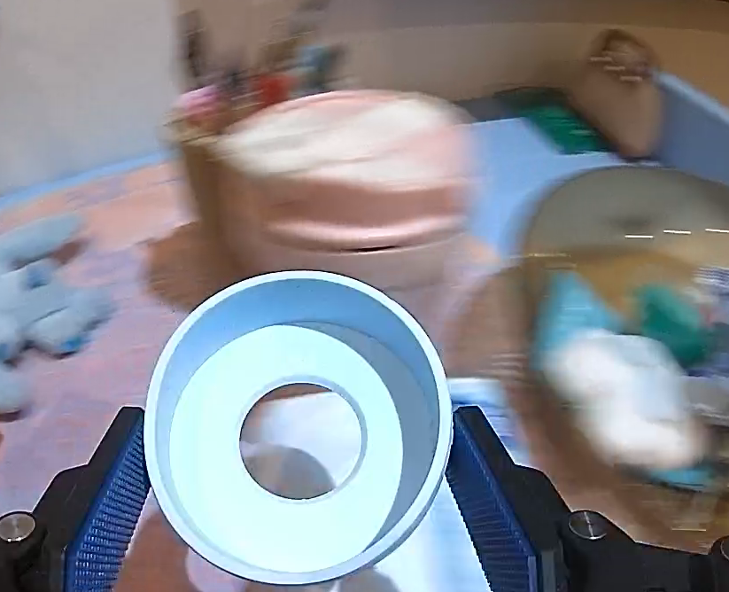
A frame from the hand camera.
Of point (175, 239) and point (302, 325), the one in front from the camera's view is point (302, 325).
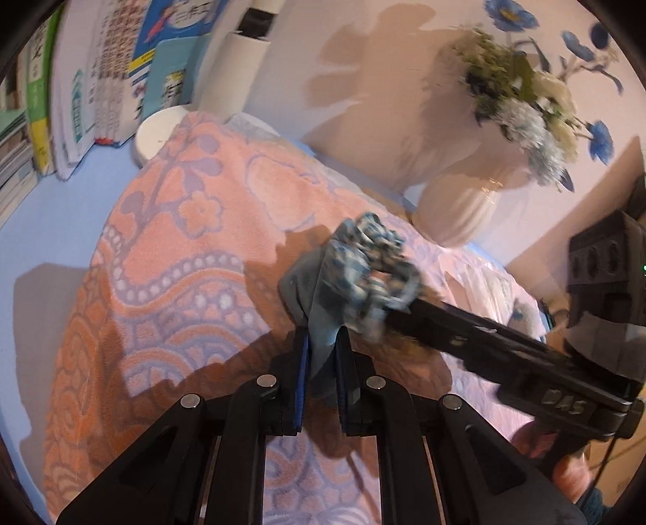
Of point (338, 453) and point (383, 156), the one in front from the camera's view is point (338, 453).
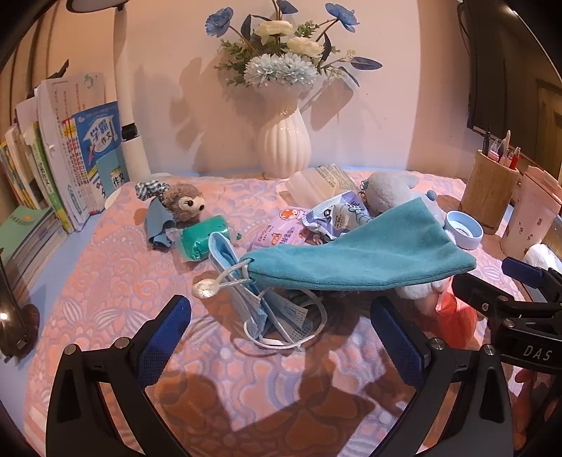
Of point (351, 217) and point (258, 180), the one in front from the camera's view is point (351, 217).
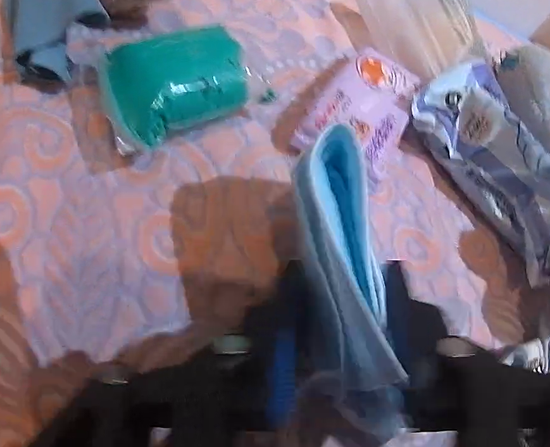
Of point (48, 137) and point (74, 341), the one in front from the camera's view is point (74, 341).
